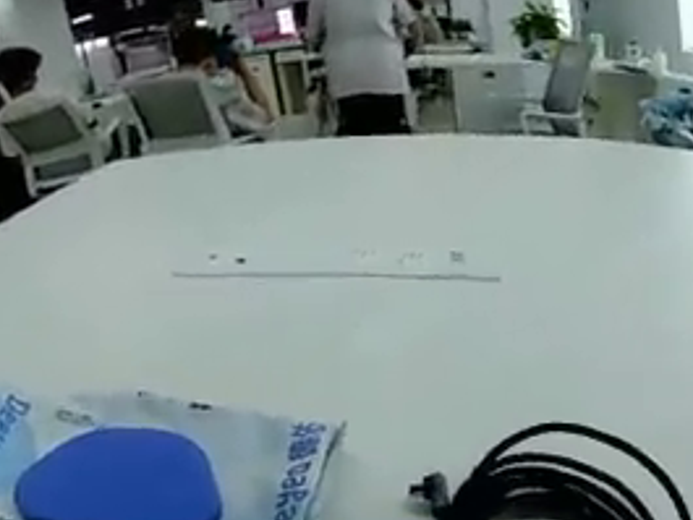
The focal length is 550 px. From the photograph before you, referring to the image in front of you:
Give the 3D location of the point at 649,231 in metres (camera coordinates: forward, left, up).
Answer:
(0.534, -0.331, 0.044)

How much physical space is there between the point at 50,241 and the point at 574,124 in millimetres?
2570

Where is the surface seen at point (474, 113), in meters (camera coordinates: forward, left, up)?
(2.992, -0.745, 0.823)

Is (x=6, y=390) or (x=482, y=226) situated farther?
(x=482, y=226)

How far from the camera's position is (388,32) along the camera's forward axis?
101.91 inches

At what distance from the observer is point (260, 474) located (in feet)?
0.814

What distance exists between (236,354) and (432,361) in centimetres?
13.3

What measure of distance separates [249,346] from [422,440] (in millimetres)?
150

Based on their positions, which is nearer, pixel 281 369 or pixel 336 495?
pixel 336 495

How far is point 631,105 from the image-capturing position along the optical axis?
263.1 centimetres

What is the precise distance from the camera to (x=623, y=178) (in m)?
0.712

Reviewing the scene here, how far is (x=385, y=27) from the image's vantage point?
2565 mm

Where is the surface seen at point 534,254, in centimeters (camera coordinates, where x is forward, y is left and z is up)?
(48.8, -17.3, 1.0)

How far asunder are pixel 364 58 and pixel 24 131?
1900mm

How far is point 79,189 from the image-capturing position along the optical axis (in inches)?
37.04

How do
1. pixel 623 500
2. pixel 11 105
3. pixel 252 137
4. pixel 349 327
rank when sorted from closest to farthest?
pixel 623 500, pixel 349 327, pixel 252 137, pixel 11 105

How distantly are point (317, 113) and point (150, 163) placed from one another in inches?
79.15

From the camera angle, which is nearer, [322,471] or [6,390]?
[322,471]

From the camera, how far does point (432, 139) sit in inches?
38.34

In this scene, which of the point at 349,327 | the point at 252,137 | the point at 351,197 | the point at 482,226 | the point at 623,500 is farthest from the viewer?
the point at 252,137

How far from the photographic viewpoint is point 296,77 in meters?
3.191

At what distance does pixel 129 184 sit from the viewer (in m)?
0.912

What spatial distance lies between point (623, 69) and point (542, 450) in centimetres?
301.6
